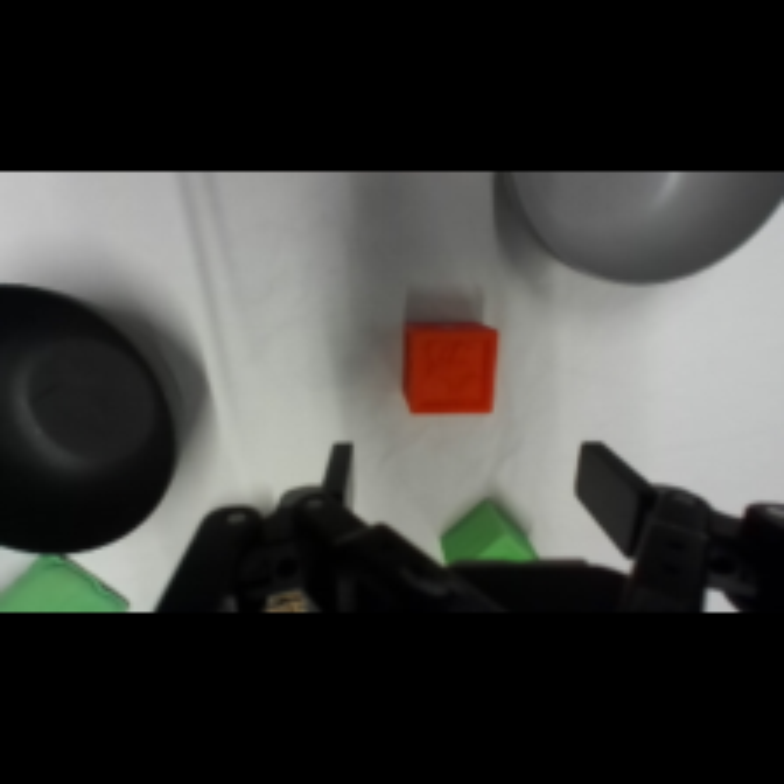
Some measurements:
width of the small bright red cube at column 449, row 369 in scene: 56 mm.
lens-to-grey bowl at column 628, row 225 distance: 302 mm.
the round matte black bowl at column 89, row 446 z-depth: 325 mm.
